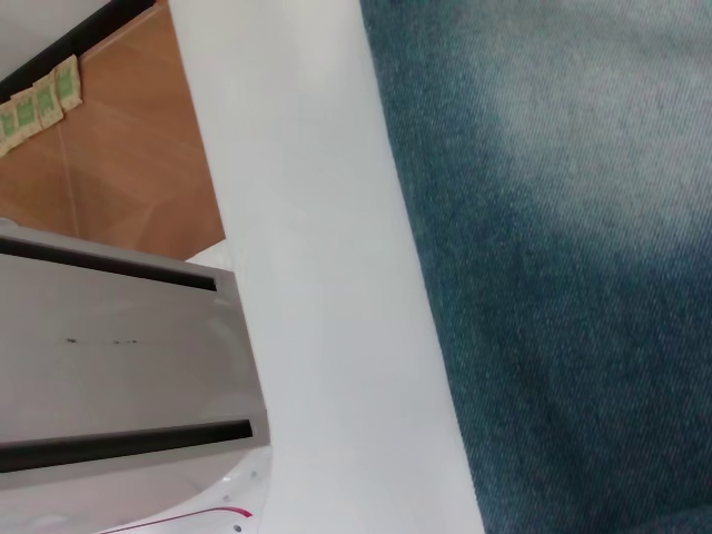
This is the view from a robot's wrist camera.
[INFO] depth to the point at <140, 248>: 52 inches
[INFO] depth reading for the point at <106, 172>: 55 inches
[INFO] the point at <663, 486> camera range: 7 inches
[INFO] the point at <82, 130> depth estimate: 57 inches
